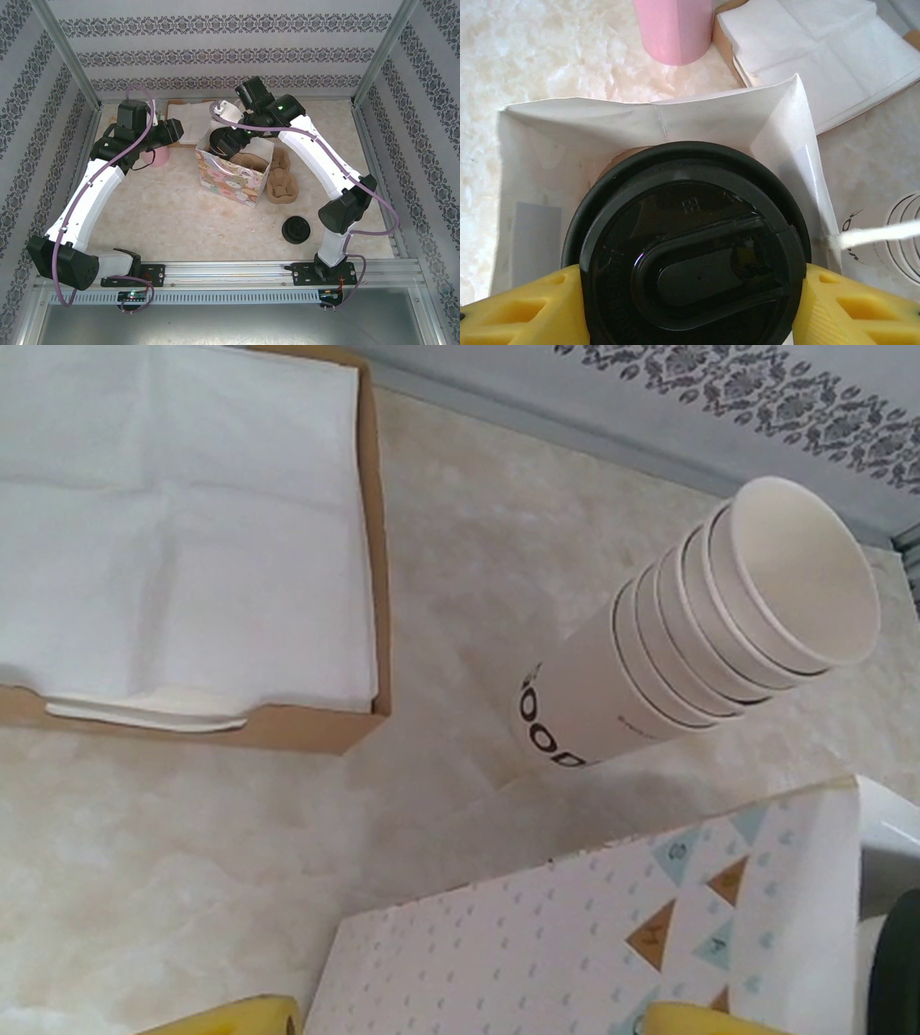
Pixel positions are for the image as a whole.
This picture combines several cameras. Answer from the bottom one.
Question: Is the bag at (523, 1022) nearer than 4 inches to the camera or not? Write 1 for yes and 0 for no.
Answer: 0

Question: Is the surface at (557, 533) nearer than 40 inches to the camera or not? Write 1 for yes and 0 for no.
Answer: 1

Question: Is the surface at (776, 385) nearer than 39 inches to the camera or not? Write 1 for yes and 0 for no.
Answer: 1

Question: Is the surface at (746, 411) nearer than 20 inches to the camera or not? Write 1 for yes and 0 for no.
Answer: 0

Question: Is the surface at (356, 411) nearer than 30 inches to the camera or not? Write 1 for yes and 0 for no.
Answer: 1

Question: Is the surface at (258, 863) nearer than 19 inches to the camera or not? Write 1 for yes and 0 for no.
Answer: 1

